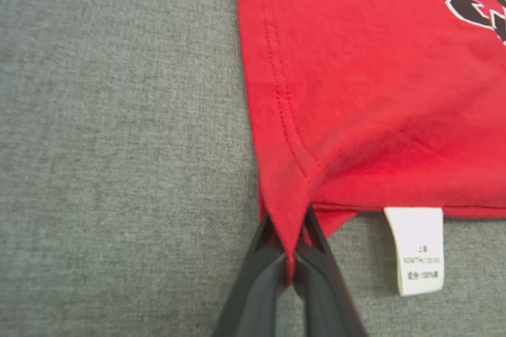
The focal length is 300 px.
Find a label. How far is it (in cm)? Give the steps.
Position in the image: (418, 251)
Opposite edges: (412, 207), (424, 293)
Span in the image = √((424 - 412)² + (293 - 207)²) = 87 px
Actual span ≈ 3.2 cm
Depth = focal length · actual span / span in the image = 300 · 3.2 / 87 = 11.0 cm
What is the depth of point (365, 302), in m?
0.10
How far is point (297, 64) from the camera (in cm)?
12.6
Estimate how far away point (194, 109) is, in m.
0.10
